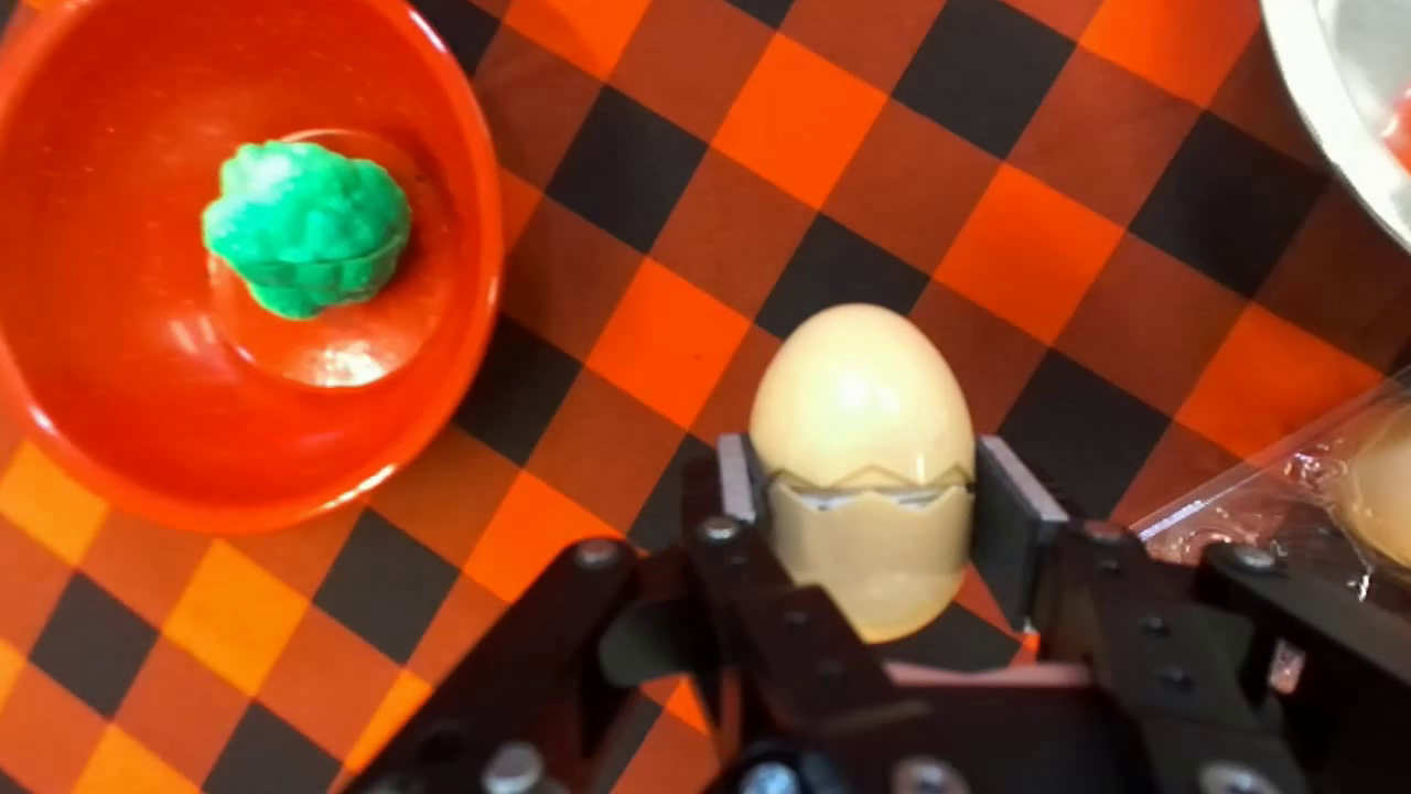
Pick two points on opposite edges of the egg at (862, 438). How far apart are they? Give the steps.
Real span ≈ 6.5 cm
Edges: (831, 307), (909, 635)
Span in pixels = sqrt((909 - 831)^2 + (635 - 307)^2) = 337 px
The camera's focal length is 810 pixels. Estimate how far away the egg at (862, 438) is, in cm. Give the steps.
Distance from the camera = focal length * real span / span in pixels = 810 * 6.5 / 337 = 15.6 cm
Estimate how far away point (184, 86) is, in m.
0.26
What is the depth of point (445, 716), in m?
0.09
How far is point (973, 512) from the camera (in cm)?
16.4
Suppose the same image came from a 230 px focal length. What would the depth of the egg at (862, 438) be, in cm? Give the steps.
Distance from the camera = focal length * real span / span in pixels = 230 * 6.5 / 337 = 4.4 cm
